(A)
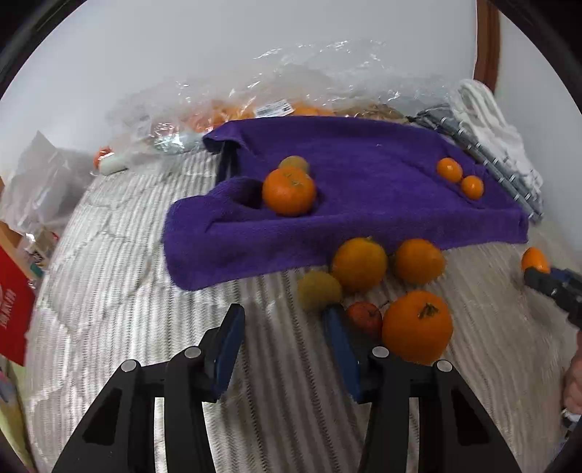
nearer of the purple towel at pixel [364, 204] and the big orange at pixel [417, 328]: The big orange
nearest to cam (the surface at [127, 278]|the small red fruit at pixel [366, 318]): The small red fruit at pixel [366, 318]
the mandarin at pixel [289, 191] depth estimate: 155 mm
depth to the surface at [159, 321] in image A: 123 mm
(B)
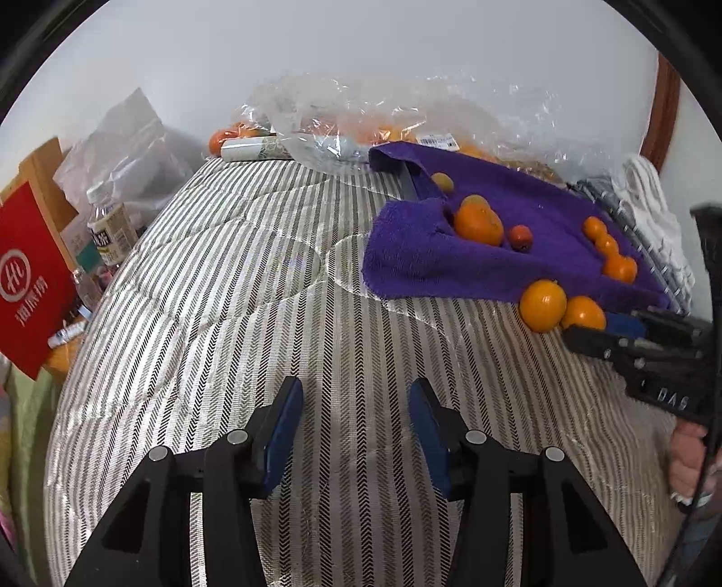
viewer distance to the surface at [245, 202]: 230 mm
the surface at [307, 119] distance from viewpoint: 278 mm
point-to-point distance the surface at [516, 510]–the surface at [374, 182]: 300 mm
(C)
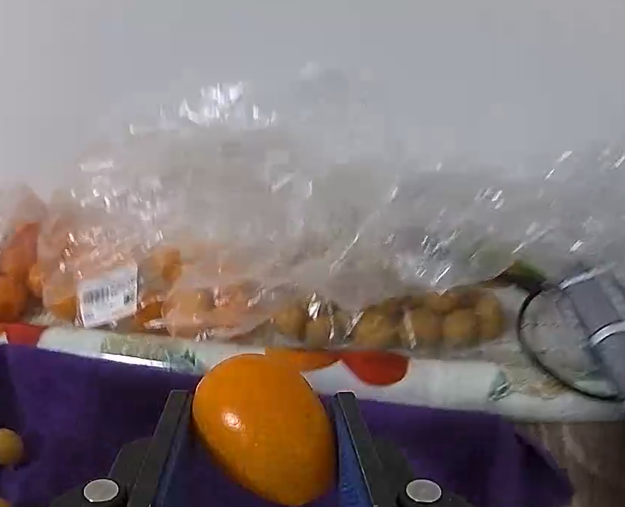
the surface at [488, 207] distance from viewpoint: 224 mm
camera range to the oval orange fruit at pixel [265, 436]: 97 mm
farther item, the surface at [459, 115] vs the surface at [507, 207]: The surface at [459, 115]
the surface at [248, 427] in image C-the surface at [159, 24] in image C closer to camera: The surface at [248, 427] in image C
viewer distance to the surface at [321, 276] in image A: 122 mm
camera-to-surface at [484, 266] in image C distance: 236 mm
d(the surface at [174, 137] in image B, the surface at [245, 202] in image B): 334 mm
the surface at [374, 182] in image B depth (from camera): 272 mm
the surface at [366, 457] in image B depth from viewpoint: 107 mm
